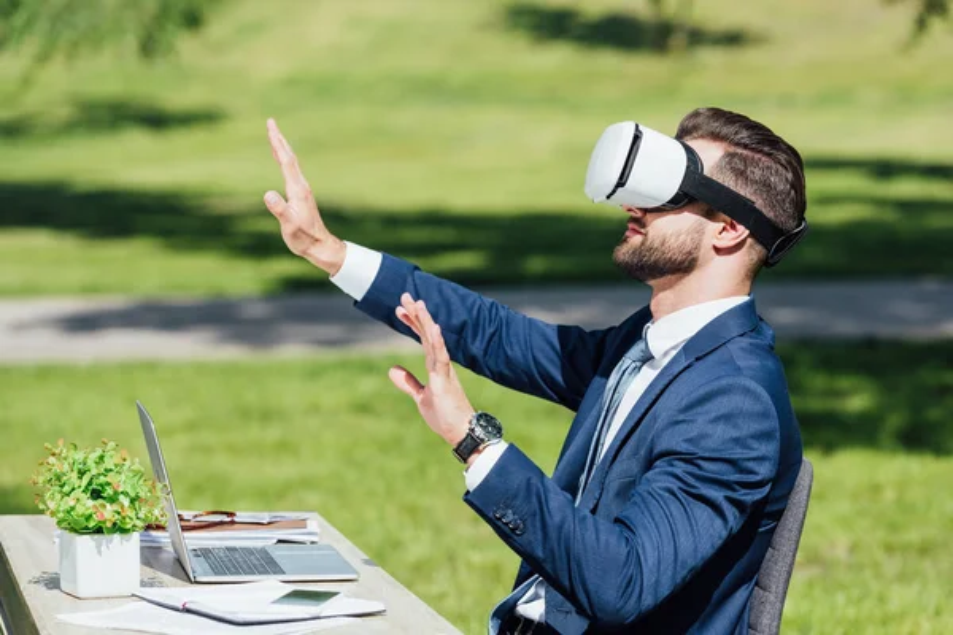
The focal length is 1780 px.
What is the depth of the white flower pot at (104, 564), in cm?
346.9
